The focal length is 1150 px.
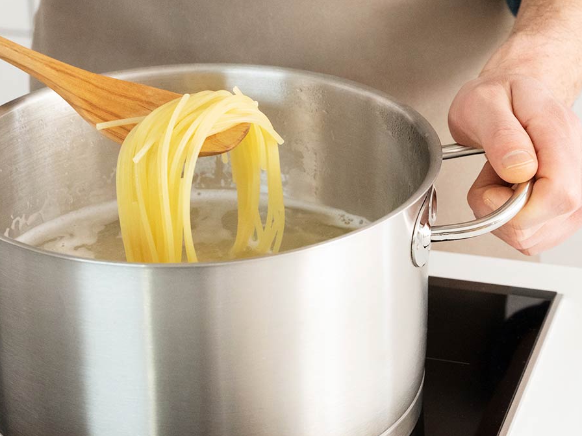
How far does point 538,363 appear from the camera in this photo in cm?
77

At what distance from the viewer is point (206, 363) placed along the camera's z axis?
1.87ft

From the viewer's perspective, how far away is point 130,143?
0.76m

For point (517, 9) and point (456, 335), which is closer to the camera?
point (456, 335)

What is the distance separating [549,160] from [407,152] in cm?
9

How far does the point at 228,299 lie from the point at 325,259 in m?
0.05

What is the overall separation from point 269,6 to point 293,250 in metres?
0.60

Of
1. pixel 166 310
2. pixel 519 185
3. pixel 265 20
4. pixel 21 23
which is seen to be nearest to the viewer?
pixel 166 310

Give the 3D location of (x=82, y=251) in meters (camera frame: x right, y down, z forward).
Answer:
(-0.16, 0.03, 0.85)

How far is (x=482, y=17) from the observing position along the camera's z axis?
117 cm

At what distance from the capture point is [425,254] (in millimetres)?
649

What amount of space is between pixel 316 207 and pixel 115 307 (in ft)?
1.25

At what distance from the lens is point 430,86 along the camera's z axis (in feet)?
3.83

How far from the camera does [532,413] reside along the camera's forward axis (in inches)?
28.5

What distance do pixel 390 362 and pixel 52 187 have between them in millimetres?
325

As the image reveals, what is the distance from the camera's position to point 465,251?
1.17 metres

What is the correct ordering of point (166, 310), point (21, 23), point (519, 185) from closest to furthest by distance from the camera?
point (166, 310) → point (519, 185) → point (21, 23)

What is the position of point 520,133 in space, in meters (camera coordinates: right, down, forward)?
(0.14, -0.05, 0.72)

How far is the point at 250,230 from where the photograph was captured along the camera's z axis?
84 cm

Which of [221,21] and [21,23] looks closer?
[221,21]

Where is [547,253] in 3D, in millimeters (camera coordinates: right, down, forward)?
(486, 67, 2249)

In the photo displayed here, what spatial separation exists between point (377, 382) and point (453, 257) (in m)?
0.30
